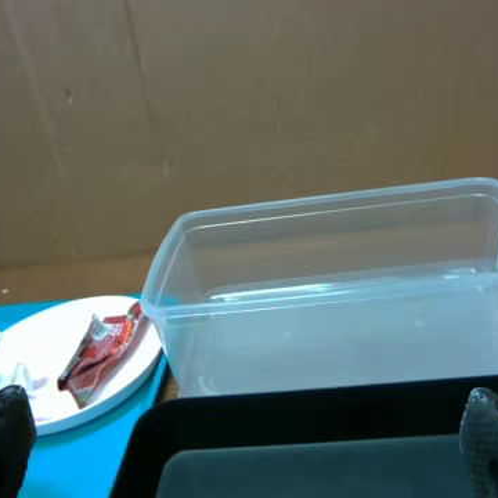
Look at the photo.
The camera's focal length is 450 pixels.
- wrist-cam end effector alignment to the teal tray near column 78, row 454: Left 0.124 meters, down 0.205 meters
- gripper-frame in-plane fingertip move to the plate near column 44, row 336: Left 0.211 meters, down 0.207 meters
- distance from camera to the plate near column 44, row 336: 0.466 meters
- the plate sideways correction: Left 0.211 meters
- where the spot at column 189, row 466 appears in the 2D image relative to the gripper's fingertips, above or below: Below
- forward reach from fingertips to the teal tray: 0.164 meters
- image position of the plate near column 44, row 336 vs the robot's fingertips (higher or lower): Higher
